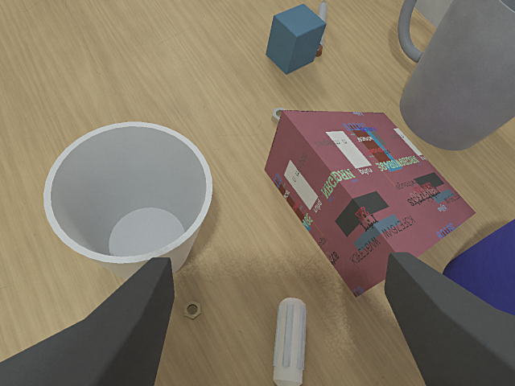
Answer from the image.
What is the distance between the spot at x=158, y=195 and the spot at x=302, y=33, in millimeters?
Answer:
179 mm.
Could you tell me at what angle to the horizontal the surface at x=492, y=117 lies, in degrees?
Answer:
85 deg.
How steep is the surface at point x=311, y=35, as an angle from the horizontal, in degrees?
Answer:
90 deg.
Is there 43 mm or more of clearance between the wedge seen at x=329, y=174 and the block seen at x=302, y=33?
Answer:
Yes.
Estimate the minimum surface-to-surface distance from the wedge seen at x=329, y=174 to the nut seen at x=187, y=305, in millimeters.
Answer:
92 mm.
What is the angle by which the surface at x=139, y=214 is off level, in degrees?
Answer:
1 deg.
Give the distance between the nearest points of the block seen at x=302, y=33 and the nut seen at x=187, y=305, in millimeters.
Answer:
217 mm.
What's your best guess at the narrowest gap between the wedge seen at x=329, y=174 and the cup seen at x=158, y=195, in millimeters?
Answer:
62 mm.
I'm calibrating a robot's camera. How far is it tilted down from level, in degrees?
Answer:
60 deg.
